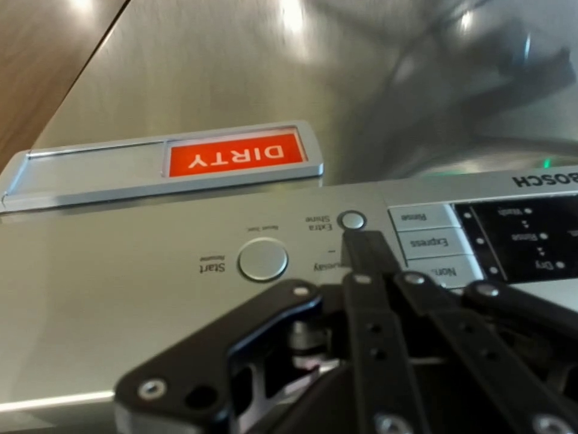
[INFO] the spot at pixel (x=221, y=331) vs the labelled strip at (x=431, y=244) farther: labelled strip at (x=431, y=244)
[INFO] viewer distance to the spot at pixel (x=21, y=246) (millimeters): 204
[INFO] Euclidean distance the labelled strip at (x=431, y=244) to the spot at pixel (x=21, y=246) (millimeters): 187
[INFO] closer one (the spot at pixel (x=93, y=396), the spot at pixel (x=471, y=166)): spot at pixel (x=93, y=396)
[INFO] the spot at pixel (x=412, y=252) camera range (millimeters): 189
